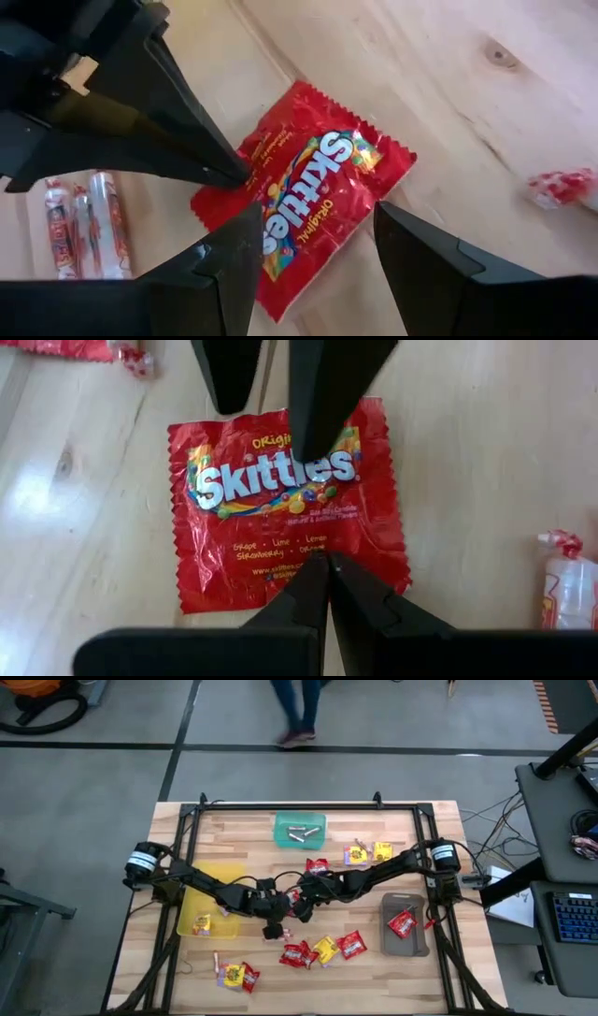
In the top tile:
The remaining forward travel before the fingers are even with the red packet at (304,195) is 2 centimetres.
